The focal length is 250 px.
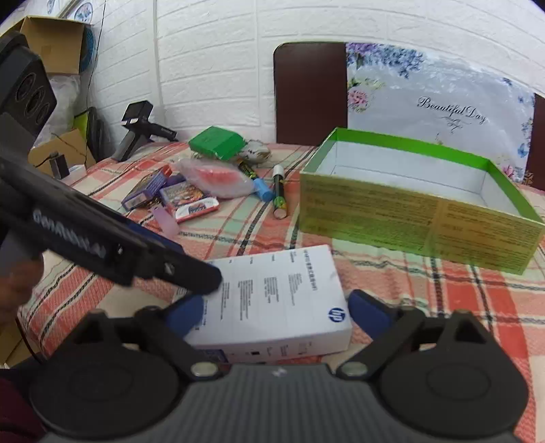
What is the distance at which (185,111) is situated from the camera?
25.58 inches

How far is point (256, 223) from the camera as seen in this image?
0.29 m

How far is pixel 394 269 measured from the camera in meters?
0.22

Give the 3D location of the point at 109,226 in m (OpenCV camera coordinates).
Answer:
(-0.065, -0.003, 0.082)

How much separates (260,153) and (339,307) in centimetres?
31.7

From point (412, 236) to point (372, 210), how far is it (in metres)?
0.05

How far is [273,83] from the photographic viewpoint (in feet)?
1.77

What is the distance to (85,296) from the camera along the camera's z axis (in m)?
0.20

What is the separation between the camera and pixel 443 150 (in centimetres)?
33.6

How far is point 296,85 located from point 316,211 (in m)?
0.41

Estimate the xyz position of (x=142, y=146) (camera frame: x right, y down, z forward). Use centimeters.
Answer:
(-40.4, -25.9, 63.9)

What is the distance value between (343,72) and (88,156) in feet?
2.62

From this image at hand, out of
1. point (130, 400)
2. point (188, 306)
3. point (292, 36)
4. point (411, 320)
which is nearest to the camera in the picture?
point (130, 400)

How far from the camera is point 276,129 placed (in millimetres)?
588

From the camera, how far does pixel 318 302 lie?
15.2cm

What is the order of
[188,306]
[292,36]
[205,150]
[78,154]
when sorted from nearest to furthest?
[188,306] → [205,150] → [292,36] → [78,154]

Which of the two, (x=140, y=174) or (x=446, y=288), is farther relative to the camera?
(x=140, y=174)

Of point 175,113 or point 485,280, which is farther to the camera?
point 175,113

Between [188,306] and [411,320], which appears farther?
[188,306]

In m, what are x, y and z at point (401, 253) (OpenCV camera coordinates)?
(0.126, 0.020, 0.241)

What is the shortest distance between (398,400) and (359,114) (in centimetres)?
56.4

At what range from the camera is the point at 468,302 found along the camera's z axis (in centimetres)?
17.7

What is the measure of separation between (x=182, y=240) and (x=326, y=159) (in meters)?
0.22
